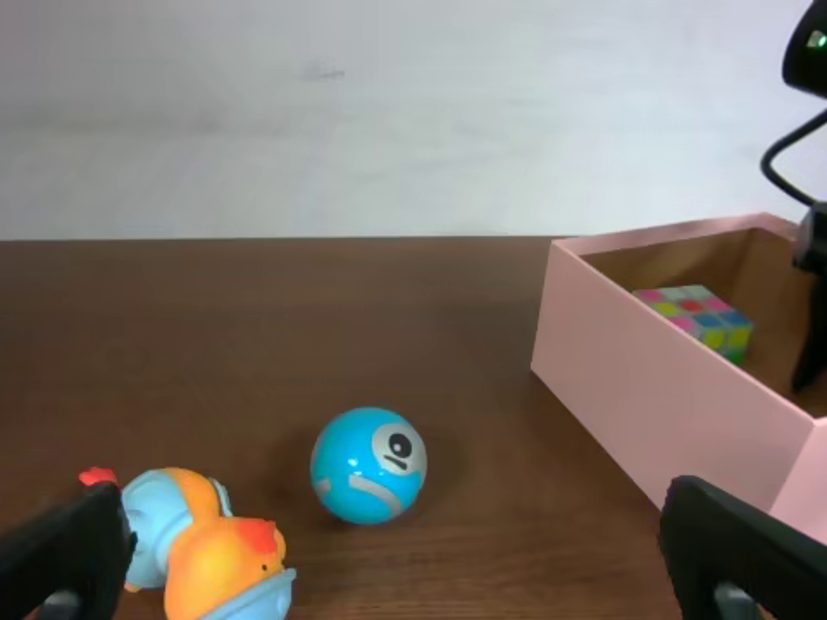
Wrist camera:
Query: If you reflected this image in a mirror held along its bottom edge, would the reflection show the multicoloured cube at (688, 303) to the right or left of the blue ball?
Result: right
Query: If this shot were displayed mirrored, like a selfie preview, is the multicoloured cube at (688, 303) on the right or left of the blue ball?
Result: left
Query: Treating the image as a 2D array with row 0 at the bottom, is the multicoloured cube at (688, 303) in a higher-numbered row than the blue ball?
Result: yes
